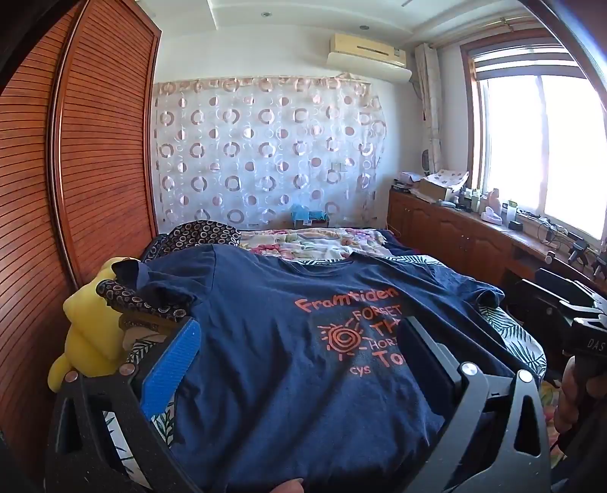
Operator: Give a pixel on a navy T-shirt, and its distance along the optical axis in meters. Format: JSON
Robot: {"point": [288, 311], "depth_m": 0.4}
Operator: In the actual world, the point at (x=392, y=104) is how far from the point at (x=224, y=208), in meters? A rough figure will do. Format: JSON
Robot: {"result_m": 2.0}
